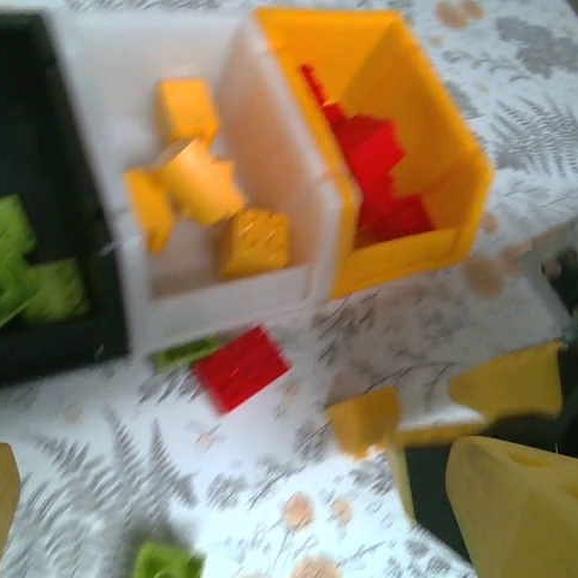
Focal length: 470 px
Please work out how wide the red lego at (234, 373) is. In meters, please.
Something like 0.031 meters.
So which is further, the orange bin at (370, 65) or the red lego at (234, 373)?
That's the orange bin.
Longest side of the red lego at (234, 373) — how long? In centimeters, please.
4.7 centimeters, roughly.
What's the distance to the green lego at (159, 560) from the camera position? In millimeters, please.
That's 221 millimeters.
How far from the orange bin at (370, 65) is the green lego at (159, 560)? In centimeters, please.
Roughly 35.6 centimeters in a straight line.
